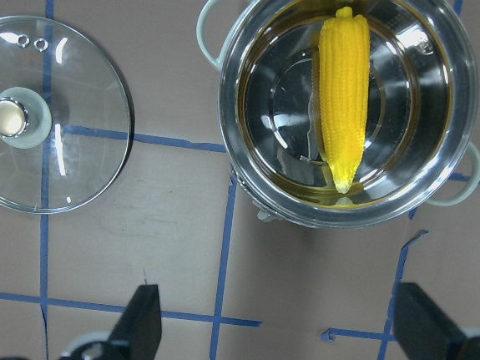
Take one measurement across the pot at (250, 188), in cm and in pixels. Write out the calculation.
Physical size ~ 23.1 cm
Edge pixels: (219, 114), (475, 114)
Size in the image = 475 - 219 = 256 px
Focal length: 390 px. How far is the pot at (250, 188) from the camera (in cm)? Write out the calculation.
Depth = focal length * physical size / size in the image = 390 * 23.1 / 256 = 35.2 cm
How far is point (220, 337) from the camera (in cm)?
51.4
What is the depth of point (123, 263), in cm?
50.2
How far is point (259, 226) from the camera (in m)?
0.49
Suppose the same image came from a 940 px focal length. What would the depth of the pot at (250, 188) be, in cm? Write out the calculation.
Depth = focal length * physical size / size in the image = 940 * 23.1 / 256 = 84.8 cm
